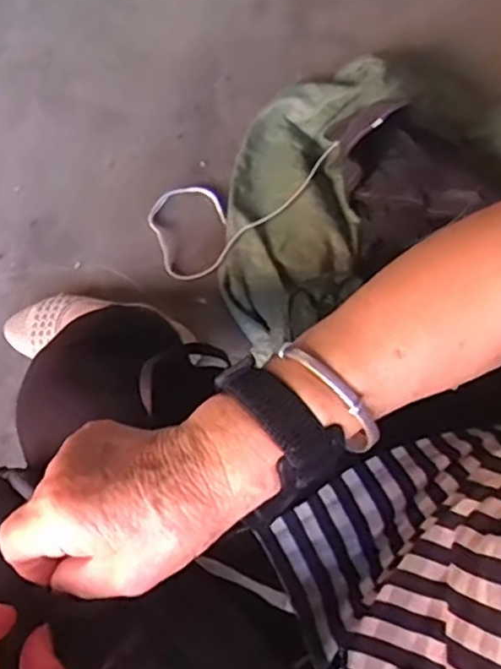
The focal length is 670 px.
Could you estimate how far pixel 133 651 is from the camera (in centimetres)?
33.7

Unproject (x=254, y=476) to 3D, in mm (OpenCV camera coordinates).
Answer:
(0, 63, 306)

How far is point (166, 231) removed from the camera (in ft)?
3.04

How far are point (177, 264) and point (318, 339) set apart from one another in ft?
2.03

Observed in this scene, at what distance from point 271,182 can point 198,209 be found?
0.11 meters

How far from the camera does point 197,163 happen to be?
95.3 cm

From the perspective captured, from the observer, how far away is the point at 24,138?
3.058 feet

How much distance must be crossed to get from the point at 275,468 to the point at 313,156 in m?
0.75

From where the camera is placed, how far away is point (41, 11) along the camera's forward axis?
102.7cm

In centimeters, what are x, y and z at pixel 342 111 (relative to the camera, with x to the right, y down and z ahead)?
(12.1, -31.2, 96.6)

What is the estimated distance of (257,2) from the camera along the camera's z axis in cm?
104.8

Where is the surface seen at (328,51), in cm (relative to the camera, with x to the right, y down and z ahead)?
(11.2, -43.9, 106.5)

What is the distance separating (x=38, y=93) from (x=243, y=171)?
1.107 ft

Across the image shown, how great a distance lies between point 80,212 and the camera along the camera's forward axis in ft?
2.98

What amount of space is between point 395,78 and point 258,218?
0.962 ft

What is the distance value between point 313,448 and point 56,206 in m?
0.70

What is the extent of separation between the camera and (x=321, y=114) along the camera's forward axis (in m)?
0.97

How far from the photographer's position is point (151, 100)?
95.4cm
